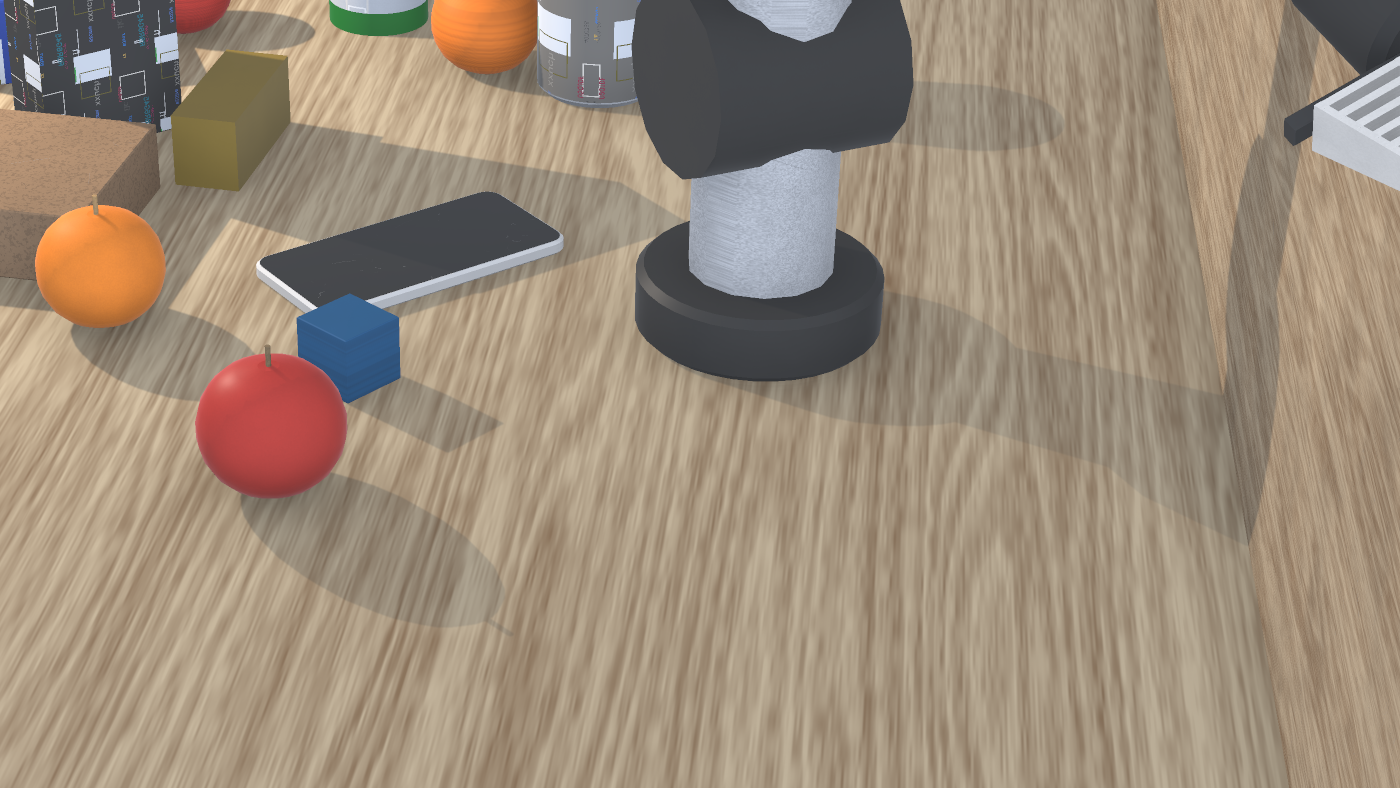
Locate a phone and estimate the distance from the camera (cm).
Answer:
(412, 253), 144.0 cm

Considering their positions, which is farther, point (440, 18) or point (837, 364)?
point (440, 18)

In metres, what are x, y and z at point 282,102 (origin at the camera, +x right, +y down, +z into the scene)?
(-0.244, -0.170, 1.577)

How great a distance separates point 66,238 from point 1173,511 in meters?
0.56

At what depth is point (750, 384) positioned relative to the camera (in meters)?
1.35

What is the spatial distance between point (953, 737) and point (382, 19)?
0.78 metres

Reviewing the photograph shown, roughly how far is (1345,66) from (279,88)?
706 millimetres

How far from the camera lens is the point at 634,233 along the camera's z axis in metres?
1.49

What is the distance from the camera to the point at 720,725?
110.5 cm

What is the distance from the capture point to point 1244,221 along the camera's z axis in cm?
132.3

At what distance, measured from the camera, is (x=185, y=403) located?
131.3 centimetres

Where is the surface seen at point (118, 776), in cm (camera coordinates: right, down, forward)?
(-22.9, 15.1, 106.3)

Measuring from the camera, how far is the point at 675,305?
1.35 meters

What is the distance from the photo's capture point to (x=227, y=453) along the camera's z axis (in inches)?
47.57

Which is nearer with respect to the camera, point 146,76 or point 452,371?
point 452,371

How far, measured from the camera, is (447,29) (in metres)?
1.64

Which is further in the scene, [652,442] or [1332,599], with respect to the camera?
[652,442]

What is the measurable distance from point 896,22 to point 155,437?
0.41m
